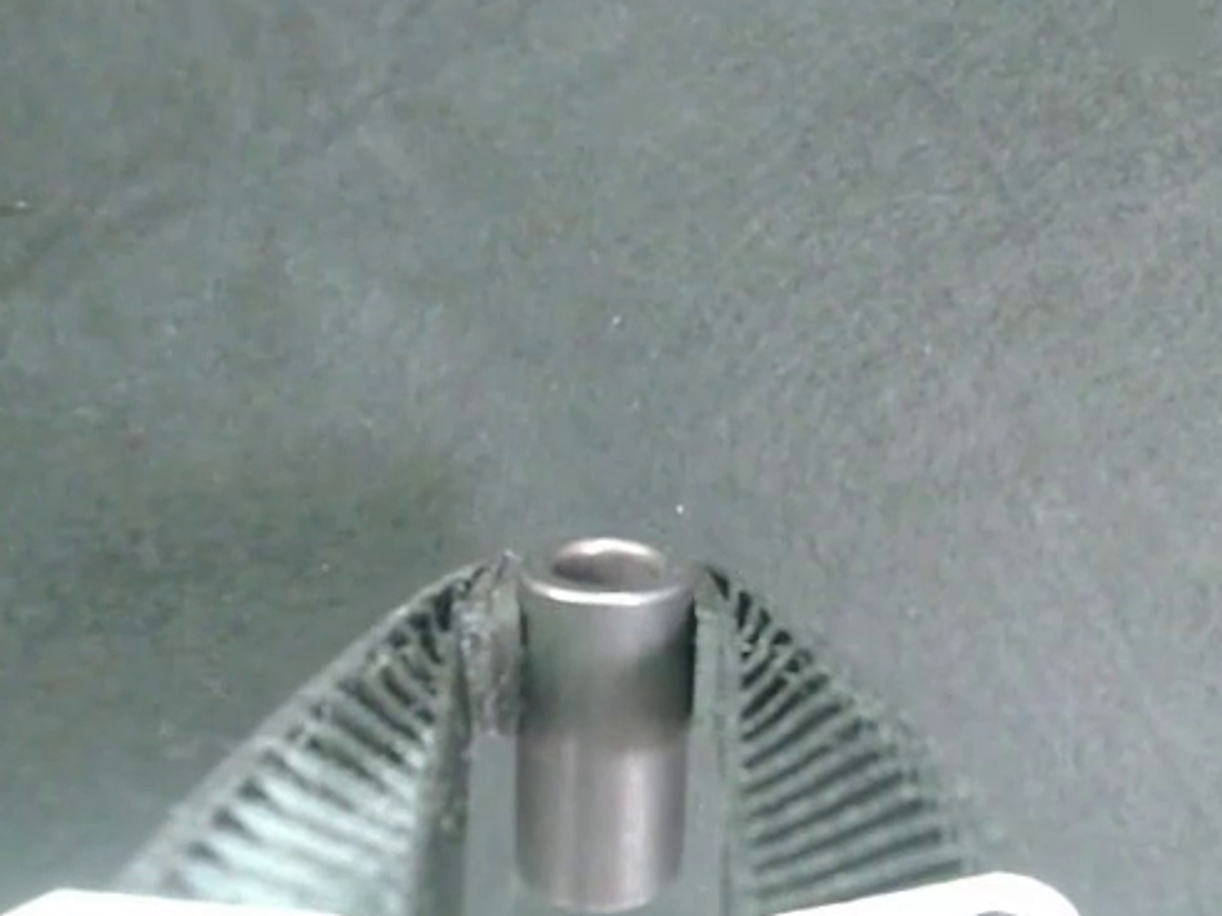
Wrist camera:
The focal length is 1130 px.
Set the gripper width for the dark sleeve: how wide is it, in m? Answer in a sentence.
It measures about 0.019 meters.
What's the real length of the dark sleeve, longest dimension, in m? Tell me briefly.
Approximately 0.042 meters.
